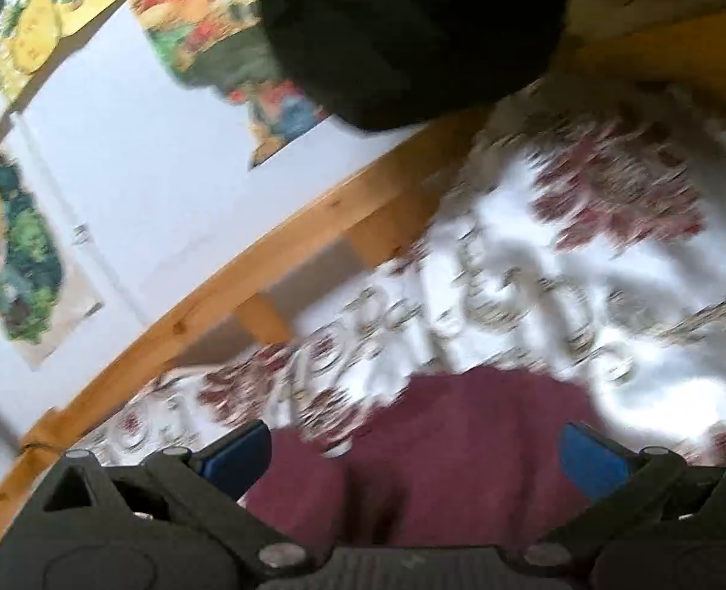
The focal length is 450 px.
Q: what is distance of the spot at (x=596, y=422) to the camera
(Unit: centimeters) Round it.
A: 24 cm
Q: I'd like the distance from the camera to the spot at (x=47, y=436). (Unit: centimeters) Round it.
A: 66 cm
Q: From the camera, how far is the spot at (x=708, y=436)? (Unit: centimeters) Round it.
A: 16 cm
Q: What distance separates the spot at (x=433, y=276) from the camera? (Unit: centimeters) Round it.
A: 45 cm
Q: Kindly provide the distance between the spot at (x=708, y=436) and the spot at (x=596, y=422). (Unit: centimeters) Round it.
A: 8 cm
Q: Say which is more distant from the camera: the spot at (x=178, y=298) or the spot at (x=487, y=503).
A: the spot at (x=178, y=298)
